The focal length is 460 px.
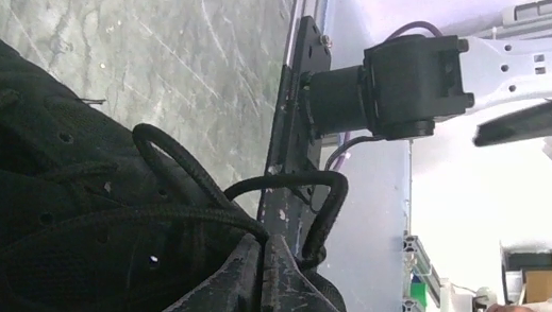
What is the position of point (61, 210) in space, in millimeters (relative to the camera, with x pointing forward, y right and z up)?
(126, -59, -15)

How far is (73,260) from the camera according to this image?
12.3 centimetres

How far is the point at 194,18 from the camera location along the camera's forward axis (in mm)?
328

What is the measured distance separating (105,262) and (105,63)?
15.2 centimetres

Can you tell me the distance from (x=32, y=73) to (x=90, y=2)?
129 millimetres

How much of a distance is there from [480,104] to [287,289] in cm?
35.1

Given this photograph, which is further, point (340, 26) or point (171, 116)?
point (340, 26)

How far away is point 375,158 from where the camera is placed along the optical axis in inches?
28.28

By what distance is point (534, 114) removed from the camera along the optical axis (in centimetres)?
10.4

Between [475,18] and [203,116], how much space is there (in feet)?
1.860

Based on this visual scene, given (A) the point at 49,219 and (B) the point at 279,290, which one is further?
(A) the point at 49,219

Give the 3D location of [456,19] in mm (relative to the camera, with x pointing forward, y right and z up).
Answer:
(728, 284, 213)

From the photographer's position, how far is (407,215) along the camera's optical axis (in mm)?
881

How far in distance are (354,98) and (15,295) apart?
35.9cm

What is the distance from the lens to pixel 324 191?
0.485 meters

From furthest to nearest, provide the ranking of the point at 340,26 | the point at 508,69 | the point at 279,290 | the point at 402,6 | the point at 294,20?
the point at 402,6 → the point at 340,26 → the point at 294,20 → the point at 508,69 → the point at 279,290

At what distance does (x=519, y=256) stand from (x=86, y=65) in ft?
8.331

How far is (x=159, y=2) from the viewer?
0.297 metres

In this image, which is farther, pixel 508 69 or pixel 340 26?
pixel 340 26

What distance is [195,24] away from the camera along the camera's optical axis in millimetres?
329

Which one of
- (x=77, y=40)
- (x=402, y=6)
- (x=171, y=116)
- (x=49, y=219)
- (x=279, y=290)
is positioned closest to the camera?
(x=279, y=290)

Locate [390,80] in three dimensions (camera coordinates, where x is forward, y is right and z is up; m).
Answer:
(0.403, 0.100, 0.066)

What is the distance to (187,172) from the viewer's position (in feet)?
0.504
